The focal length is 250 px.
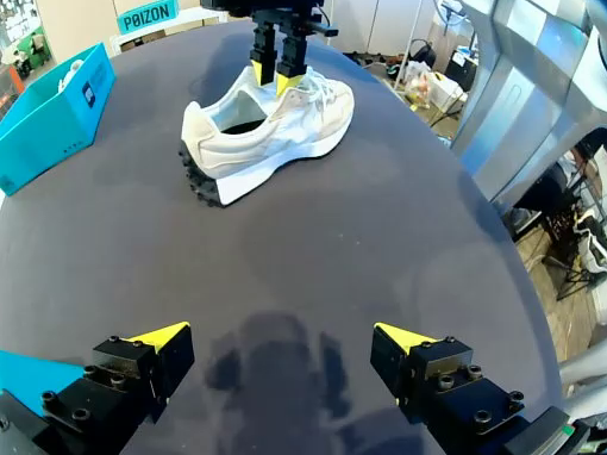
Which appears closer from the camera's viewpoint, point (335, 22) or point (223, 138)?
point (223, 138)

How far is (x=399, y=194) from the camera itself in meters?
0.335

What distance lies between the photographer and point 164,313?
227 mm

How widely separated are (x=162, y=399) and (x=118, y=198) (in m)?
0.335

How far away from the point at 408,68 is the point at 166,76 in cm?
227.5

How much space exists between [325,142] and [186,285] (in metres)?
0.257

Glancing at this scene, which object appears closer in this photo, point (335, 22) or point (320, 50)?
point (320, 50)

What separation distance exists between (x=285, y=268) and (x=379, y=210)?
145mm

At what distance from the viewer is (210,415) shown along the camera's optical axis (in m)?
0.182

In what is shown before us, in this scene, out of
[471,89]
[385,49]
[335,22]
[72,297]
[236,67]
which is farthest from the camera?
[385,49]

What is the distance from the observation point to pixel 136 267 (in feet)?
0.813

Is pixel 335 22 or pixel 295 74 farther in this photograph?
pixel 335 22

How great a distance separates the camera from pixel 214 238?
27.7 centimetres

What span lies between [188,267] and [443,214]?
0.344m

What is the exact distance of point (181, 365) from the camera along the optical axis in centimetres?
8.1

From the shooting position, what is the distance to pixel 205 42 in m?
0.603

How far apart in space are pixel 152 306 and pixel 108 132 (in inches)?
15.05

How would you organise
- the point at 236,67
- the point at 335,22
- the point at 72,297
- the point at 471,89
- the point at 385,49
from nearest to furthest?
the point at 72,297 → the point at 236,67 → the point at 471,89 → the point at 335,22 → the point at 385,49

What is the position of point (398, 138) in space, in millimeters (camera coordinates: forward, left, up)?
(400, -167, 154)

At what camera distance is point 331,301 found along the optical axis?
254 millimetres

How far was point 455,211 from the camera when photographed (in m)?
0.333

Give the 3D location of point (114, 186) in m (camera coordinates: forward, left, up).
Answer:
(0.302, 0.286, 0.065)

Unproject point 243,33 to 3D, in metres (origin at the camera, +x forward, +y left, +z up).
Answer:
(0.646, 0.186, 0.654)
